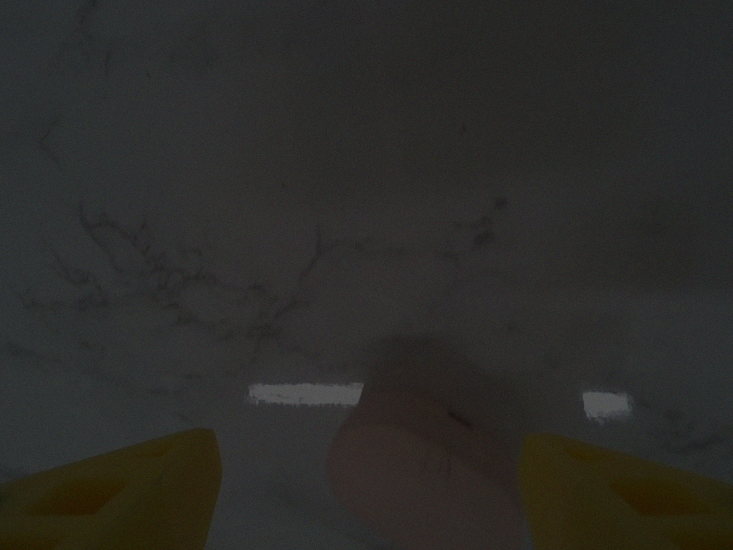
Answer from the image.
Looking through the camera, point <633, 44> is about 4.0 inches away.
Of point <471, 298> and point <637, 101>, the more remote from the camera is point <471, 298>.
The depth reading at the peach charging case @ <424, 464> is 4.8 inches.
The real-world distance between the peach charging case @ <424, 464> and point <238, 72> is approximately 4.8 inches.
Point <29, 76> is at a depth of 6.0 inches.
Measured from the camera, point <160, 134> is 5.6 inches away.
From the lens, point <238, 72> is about 5.1 inches away.
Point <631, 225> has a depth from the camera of 4.4 inches.
